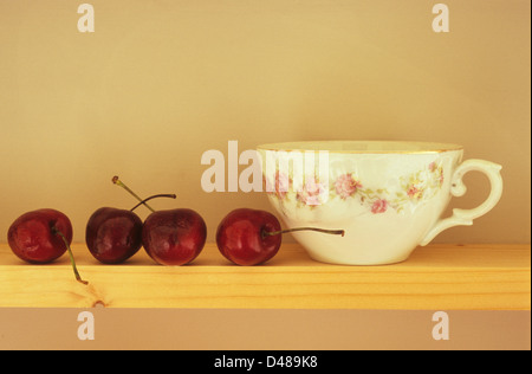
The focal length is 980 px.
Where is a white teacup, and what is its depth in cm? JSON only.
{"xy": [371, 195], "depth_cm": 41.5}
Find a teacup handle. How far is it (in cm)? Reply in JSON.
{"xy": [461, 191], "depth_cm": 43.0}
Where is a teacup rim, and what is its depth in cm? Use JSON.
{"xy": [375, 142], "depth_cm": 47.4}
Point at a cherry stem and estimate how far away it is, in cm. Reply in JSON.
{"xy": [304, 229], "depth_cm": 42.6}
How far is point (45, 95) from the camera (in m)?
0.484
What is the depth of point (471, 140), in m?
0.479
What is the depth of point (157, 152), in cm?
48.6
